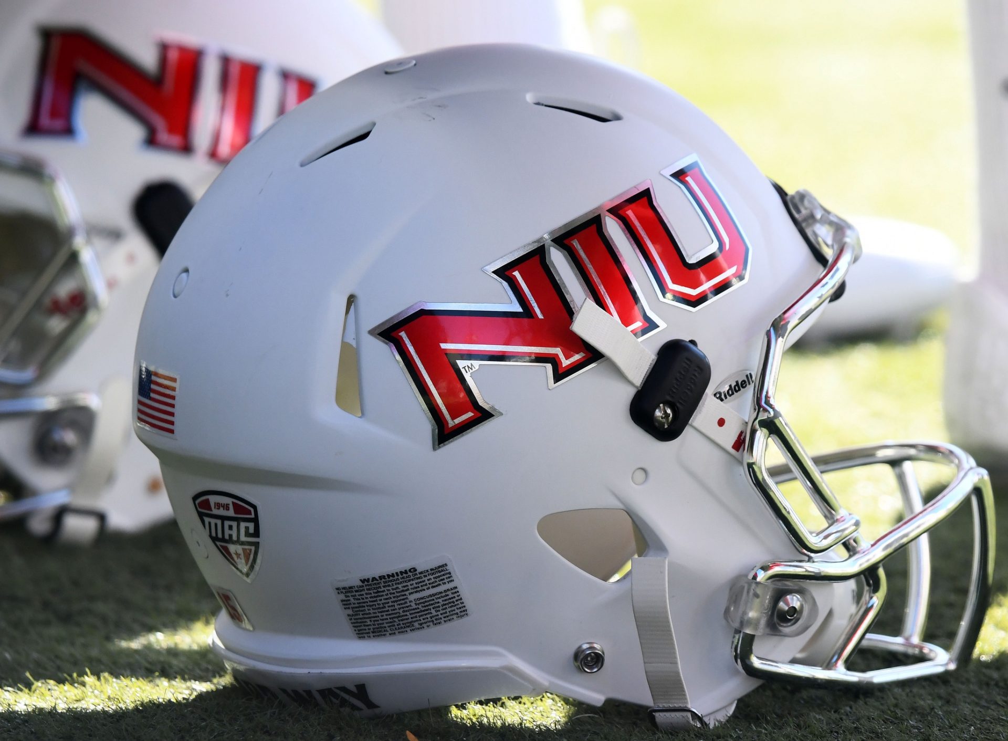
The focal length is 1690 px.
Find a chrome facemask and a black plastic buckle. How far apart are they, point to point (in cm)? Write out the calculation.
Chrome facemask: pixel (842, 529), depth ≈ 69.8 cm
Black plastic buckle: pixel (671, 390), depth ≈ 68.1 cm
Gap in the image plane ≈ 9.2 cm
Depth gap = 69.8 - 68.1 = 1.7 cm
Straight-line distance = √(gap in the image plane² + depth gap²) = √(9.2² + 1.7²) = 9.4 cm
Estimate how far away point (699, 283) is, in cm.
69.2
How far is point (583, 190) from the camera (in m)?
0.686
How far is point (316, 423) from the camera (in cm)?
66.8
